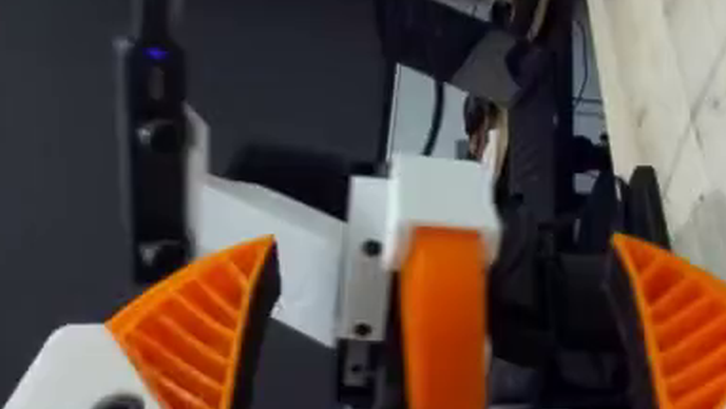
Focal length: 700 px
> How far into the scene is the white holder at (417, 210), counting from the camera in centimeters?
22.8
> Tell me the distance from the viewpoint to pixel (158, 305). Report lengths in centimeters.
15.2
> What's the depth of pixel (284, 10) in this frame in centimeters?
353.1
